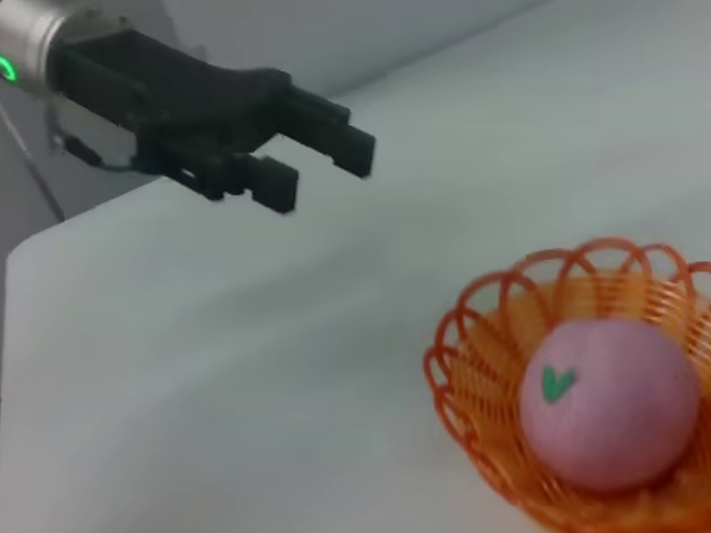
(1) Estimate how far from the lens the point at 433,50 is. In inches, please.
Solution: roughly 35.5 inches
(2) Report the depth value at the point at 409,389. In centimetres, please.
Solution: roughly 48.9 centimetres
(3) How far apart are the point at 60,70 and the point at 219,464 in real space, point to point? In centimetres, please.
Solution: roughly 19.5 centimetres
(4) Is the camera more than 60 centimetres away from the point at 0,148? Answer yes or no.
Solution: yes
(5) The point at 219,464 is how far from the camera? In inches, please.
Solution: roughly 19.4 inches
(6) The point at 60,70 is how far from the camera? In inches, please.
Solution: roughly 18.2 inches
